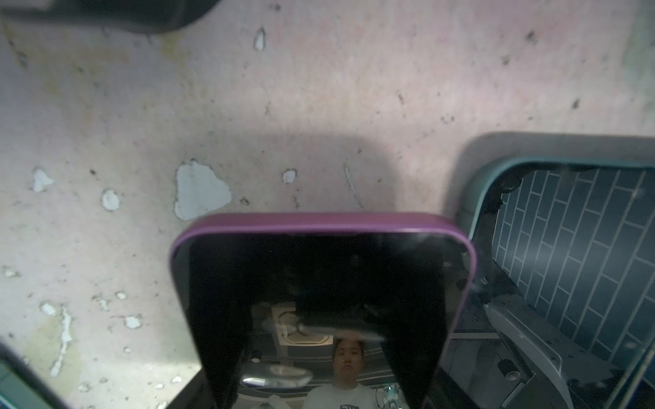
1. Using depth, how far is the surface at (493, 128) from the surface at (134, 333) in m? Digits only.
0.150
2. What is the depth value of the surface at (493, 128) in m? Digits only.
0.070
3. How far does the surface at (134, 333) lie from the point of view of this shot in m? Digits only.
0.096
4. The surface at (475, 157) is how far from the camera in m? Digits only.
0.072
